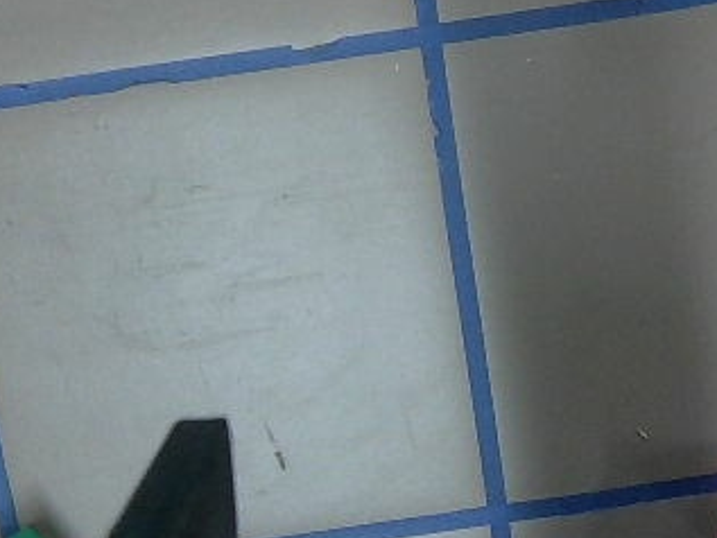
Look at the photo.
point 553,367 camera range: 50.6 cm.
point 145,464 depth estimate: 53.5 cm.
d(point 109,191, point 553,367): 22.4 cm.
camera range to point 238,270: 50.8 cm.
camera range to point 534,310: 50.1 cm.
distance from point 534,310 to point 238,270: 14.1 cm.
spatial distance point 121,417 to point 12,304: 7.4 cm.
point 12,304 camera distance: 52.0 cm.
